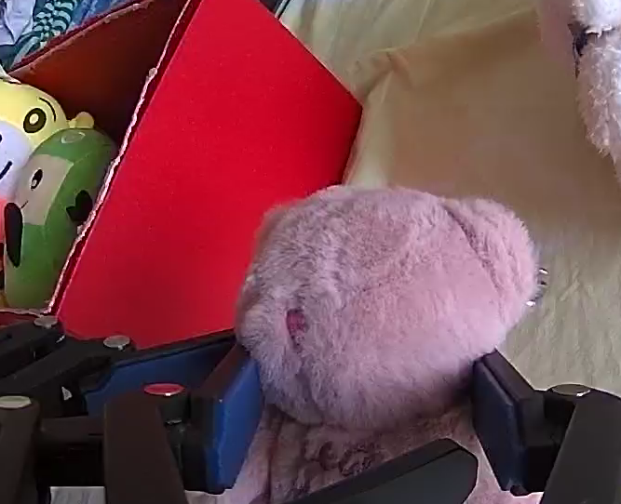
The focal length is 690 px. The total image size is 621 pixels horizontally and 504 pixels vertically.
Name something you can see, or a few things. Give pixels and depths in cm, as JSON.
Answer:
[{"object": "red box", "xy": [216, 163], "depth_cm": 32.3}, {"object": "green plush", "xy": [58, 209], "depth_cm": 39.7}, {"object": "pink plush bear", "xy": [384, 293], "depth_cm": 12.6}]

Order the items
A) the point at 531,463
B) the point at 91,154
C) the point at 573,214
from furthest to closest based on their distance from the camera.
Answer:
the point at 91,154 → the point at 573,214 → the point at 531,463

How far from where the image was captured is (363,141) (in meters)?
0.382

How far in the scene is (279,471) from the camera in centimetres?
13.7

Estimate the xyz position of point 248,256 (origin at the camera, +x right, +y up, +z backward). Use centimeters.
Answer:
(-3.0, -0.2, -33.8)

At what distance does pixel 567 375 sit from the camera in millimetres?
255

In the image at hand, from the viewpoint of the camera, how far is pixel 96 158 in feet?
1.361

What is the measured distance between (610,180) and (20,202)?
1.108 feet

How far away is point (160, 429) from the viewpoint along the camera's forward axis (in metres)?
0.086

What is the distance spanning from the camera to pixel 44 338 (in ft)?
0.591

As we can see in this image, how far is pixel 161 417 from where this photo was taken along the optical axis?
3.60 inches

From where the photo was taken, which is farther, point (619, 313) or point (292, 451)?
point (619, 313)

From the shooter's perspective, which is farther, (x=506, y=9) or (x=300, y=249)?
(x=506, y=9)

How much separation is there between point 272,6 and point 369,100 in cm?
17.5

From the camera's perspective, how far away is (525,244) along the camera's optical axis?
0.449 ft

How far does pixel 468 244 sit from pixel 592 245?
0.165 m

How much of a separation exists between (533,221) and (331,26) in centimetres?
24.2

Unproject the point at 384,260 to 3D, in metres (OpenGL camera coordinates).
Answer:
(0.014, -0.002, -0.128)
